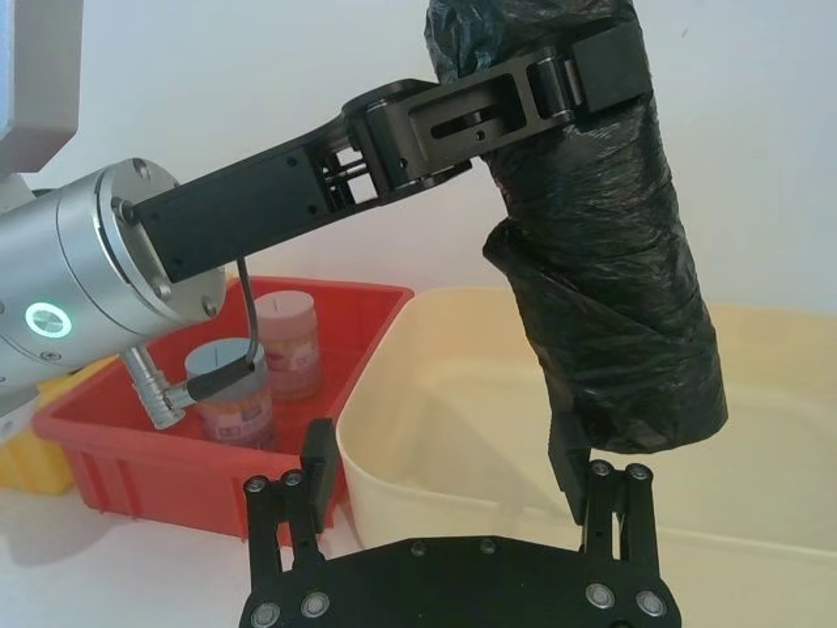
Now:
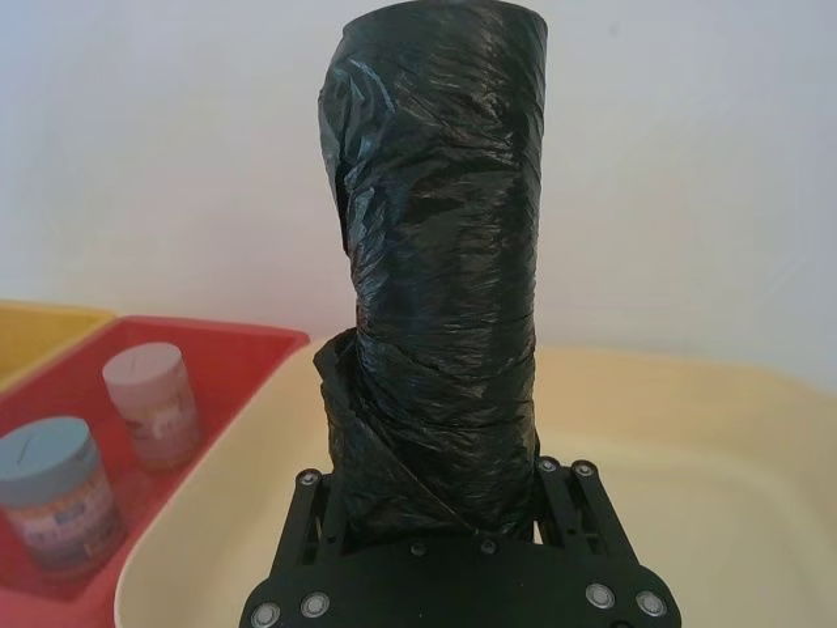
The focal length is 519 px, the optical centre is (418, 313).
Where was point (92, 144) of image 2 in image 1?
[213, 126]
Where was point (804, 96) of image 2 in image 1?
out of view
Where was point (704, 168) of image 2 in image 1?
[759, 147]
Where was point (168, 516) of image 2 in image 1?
[352, 404]
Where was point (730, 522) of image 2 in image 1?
[790, 441]
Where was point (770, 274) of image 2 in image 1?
[814, 240]
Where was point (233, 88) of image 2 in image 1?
[350, 77]
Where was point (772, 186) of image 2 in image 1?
[818, 163]
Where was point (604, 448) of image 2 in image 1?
hidden
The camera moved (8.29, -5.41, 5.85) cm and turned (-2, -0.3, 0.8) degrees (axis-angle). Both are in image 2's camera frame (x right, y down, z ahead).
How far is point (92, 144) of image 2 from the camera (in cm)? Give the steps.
Match in image 1: (213, 126)
Lens distortion: small
Without the rotation = (213, 126) rotated by (2, 0.3, -0.8) degrees = (211, 109)
Disparity in x = 211 - 92 = 119 px
Pixels from centre = 211 - 418 = -207 px
Depth = (focal length * move right - pixels from centre * move ahead) / disparity = (519 * 8.29 - (-207) * 5.85) / 119 = (4302.51 - (-1210.95)) / 119 = 5513.46 / 119 = 46.3 cm
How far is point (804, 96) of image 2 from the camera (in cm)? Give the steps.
Match in image 1: out of view, so can't triangulate
Estimated depth ≈ 32.6 cm
